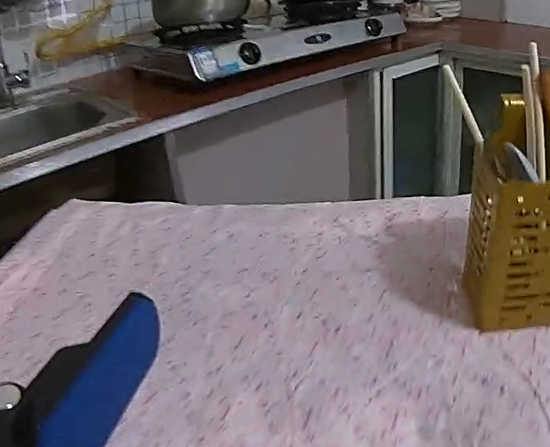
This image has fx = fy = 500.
Prompt: Which lies at a shorter distance from the camera: point (534, 11) or point (336, 136)?
a) point (336, 136) b) point (534, 11)
Response: a

Prompt: If I'm looking through this camera, how far away is point (422, 193)?
a) 156 cm b) 75 cm
Response: a

Prompt: How far is point (336, 136) from point (247, 284)?
a) 173 cm b) 49 cm c) 92 cm
Response: c

Prompt: How far does the camera sit from point (112, 241)?
a) 52 cm b) 78 cm
Response: a

Prompt: Has point (546, 165) got more than 54 cm of space between it and the camera?
a) No b) Yes
Response: a

Prompt: distance camera point (247, 284)
a) 27 cm b) 44 cm c) 117 cm d) 72 cm
Response: b

Prompt: Does point (288, 115) sit beyond the 200 cm mark from the camera?
a) Yes b) No
Response: b

Prompt: Point (112, 241) and point (422, 193): distance?
a) 251 cm b) 123 cm c) 30 cm d) 61 cm
Response: b

